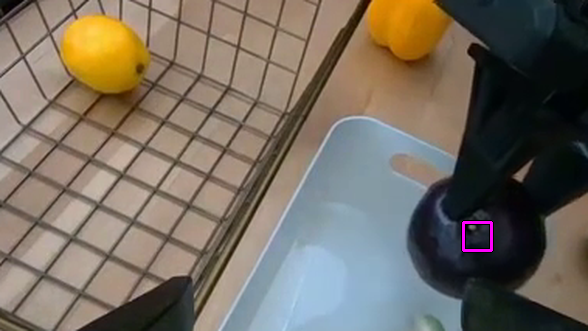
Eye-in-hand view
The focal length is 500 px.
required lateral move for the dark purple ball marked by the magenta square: right
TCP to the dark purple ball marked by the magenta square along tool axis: 5.3 inches
